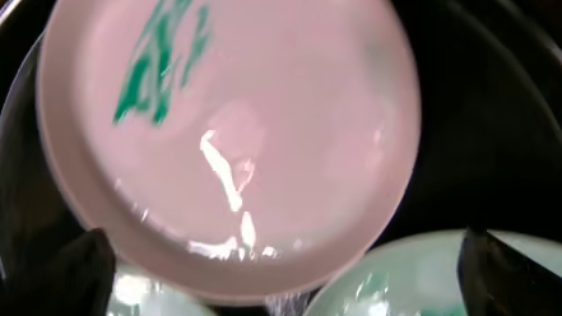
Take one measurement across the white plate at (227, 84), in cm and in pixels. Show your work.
True span: about 17.6 cm
Edges: (54, 10), (405, 185)
Apparent span = sqrt((405 - 54)^2 + (185 - 10)^2) = 392 px
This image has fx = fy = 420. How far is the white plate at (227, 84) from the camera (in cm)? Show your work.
Depth = focal length * true span / apparent span = 420 * 17.6 / 392 = 18.9 cm
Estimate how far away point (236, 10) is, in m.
0.185
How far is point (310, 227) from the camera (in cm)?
19.4
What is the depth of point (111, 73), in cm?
21.1
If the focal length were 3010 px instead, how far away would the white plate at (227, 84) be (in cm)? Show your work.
Depth = focal length * true span / apparent span = 3010 * 17.6 / 392 = 135.1 cm
